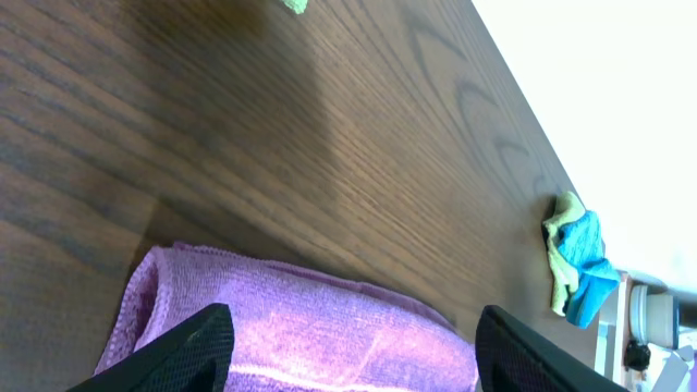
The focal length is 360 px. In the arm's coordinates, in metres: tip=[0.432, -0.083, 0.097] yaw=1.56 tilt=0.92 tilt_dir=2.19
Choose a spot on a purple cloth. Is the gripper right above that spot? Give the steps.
Purple cloth: at (334, 335)
Where the gripper would land: (210, 277)
Offset right in the picture ≈ 0.073 m
Offset up in the picture ≈ -0.043 m
Picture right, in the arm's axes = (cos(yaw), sin(yaw)) = (cos(1.56), sin(1.56)) = (0.011, 1.000)
Picture up, in the arm's axes = (-sin(yaw), cos(yaw)) = (-1.000, 0.011)
Move = offset right × picture right + offset up × picture up = 0.073 × (0.011, 1.000) + (-0.043) × (-1.000, 0.011) = (0.044, 0.073) m
New position = tip + move = (0.432, -0.083) + (0.044, 0.073) = (0.476, -0.010) m
Distance to move = √(0.044² + 0.073²) = 0.085 m
Lined up (within 0.02 m)? 0.085 ≥ 0.02, so no
